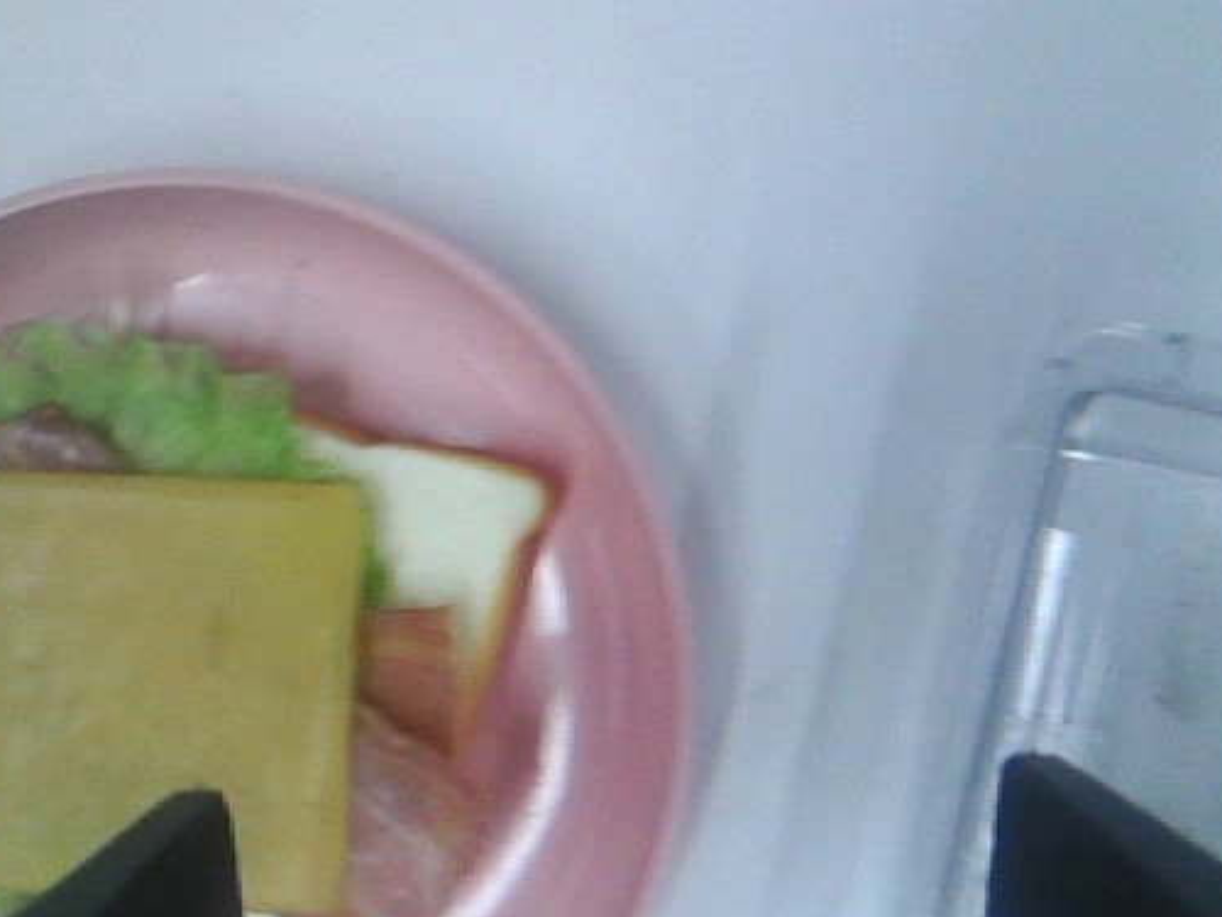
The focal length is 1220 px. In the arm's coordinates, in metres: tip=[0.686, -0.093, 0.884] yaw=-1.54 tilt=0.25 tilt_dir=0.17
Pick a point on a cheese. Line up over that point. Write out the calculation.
Cheese: pixel (123, 641)
Where the gripper would land: (601, 618)
Gap right in the picture ≈ -0.089 m
Gap up in the picture ≈ -0.001 m
Picture right, in the arm's axes = (cos(yaw), sin(yaw)) = (cos(-1.54), sin(-1.54)) = (0.031, -1.000)
Picture up, in the arm's axes = (-sin(yaw), cos(yaw)) = (1.000, 0.031)
Move = gap right × picture right + gap up × picture up = -0.089 × (0.031, -1.000) + (-0.001) × (1.000, 0.031) = (-0.004, 0.089) m
New position = tip + move = (0.686, -0.093) + (-0.004, 0.089) = (0.682, -0.004) m
Length of the move = √((-0.004)² + 0.089²) = 0.089 m
Already lined up (within 0.02 m)? 0.089 ≥ 0.02, so no
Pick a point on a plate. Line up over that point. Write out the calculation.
Plate: pixel (402, 341)
Where the gripper would land: (601, 618)
Gap right in the picture ≈ -0.042 m
Gap up in the picture ≈ 0.057 m
Picture right, in the arm's axes = (cos(yaw), sin(yaw)) = (cos(-1.54), sin(-1.54)) = (0.031, -1.000)
Picture up, in the arm's axes = (-sin(yaw), cos(yaw)) = (1.000, 0.031)
Move = gap right × picture right + gap up × picture up = -0.042 × (0.031, -1.000) + 0.057 × (1.000, 0.031) = (0.056, 0.044) m
New position = tip + move = (0.686, -0.093) + (0.056, 0.044) = (0.742, -0.049) m
Length of the move = √(0.056² + 0.044²) = 0.071 m
Already lined up (within 0.02 m)? 0.071 ≥ 0.02, so no
